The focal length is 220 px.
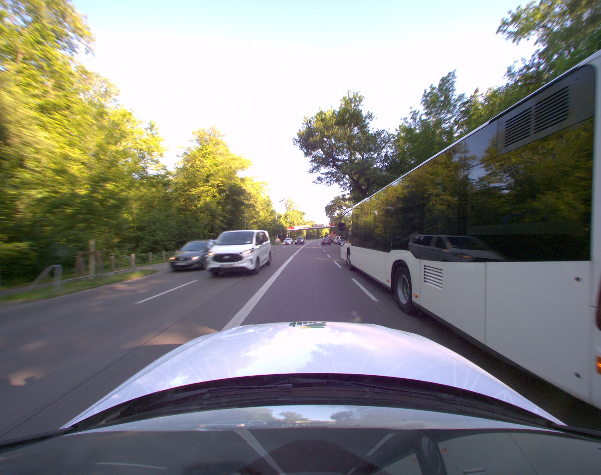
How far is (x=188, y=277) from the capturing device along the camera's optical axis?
30.3ft

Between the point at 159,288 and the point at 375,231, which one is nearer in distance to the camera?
the point at 375,231

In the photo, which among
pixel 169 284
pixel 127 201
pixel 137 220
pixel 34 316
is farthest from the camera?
pixel 137 220

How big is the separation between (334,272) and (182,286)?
5.89 meters

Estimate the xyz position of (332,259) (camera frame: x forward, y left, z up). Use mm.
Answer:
(15566, -1943, -1600)

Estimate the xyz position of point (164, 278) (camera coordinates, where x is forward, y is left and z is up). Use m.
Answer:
(9.31, 5.80, -1.74)

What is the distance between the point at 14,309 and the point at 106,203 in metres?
4.38

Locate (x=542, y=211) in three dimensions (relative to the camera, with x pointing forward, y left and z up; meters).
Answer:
(1.97, -2.08, 0.21)

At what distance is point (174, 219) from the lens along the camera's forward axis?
28170 mm

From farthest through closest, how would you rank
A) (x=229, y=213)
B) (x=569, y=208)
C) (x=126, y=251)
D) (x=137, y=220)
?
(x=229, y=213), (x=137, y=220), (x=126, y=251), (x=569, y=208)

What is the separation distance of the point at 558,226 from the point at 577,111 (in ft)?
2.76

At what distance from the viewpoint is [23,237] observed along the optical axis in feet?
33.5

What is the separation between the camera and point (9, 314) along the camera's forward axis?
5057 mm

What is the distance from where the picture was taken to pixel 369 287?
678 cm

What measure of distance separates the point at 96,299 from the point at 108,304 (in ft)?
3.39

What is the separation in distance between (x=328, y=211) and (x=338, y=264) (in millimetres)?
63437

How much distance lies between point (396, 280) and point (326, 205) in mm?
70228

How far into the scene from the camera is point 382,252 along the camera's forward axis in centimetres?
576

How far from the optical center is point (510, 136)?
2.14m

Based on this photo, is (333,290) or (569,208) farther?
(333,290)

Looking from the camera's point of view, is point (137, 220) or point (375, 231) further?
point (137, 220)

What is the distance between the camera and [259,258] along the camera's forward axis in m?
10.0

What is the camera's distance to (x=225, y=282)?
8030 millimetres
